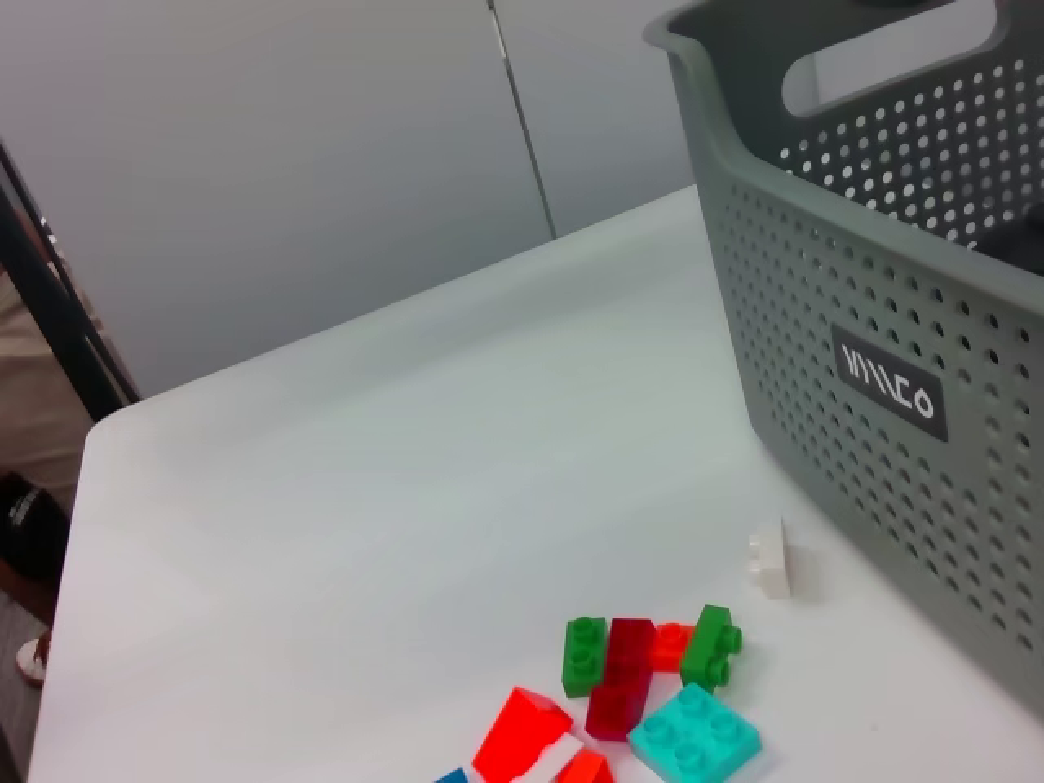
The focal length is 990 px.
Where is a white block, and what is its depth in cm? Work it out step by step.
Pixel: (767, 542)
Edge pixels: (764, 527), (771, 597)
Size in the image = √((771 − 764)² + (597 − 527)²) = 70 px
Real size ≈ 2.8 cm
Depth = focal length × real size ÷ size in the image = 990 × 2.8 ÷ 70 = 39.6 cm
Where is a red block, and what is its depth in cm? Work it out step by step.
Pixel: (672, 637)
Edge pixels: (664, 672), (676, 624)
Size in the image = √((676 − 664)² + (672 − 624)²) = 49 px
Real size ≈ 1.7 cm
Depth = focal length × real size ÷ size in the image = 990 × 1.7 ÷ 49 = 34.3 cm
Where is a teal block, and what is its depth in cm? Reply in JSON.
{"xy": [694, 741], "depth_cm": 32.5}
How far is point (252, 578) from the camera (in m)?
0.485
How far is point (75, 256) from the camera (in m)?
0.780
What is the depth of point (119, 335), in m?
0.812
